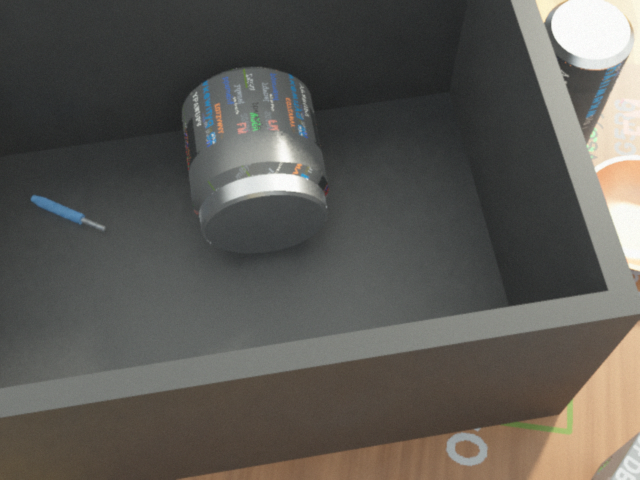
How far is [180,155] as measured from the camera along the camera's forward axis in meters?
0.646

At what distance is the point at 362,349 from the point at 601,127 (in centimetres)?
33.9

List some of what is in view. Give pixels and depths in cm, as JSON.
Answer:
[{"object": "jar", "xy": [254, 160], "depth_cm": 54.1}]

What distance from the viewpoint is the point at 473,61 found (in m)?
0.588

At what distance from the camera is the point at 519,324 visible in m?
0.409

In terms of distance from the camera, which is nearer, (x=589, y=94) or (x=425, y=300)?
(x=589, y=94)

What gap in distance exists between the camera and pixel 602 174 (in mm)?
617

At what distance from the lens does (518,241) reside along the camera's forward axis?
1.799ft

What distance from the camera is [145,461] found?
1.633 feet

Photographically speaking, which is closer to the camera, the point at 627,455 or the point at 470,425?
the point at 627,455

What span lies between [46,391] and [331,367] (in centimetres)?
12.5

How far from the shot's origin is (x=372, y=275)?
60.3 cm

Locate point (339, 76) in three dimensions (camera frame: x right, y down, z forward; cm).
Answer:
(1.4, -11.3, 62.9)

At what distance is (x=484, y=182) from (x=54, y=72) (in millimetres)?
288

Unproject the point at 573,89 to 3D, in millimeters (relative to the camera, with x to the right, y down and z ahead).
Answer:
(151, -89, 540)

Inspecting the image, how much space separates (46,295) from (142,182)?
10.2 centimetres

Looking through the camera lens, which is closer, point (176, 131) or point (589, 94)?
point (589, 94)

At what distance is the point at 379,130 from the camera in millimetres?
654
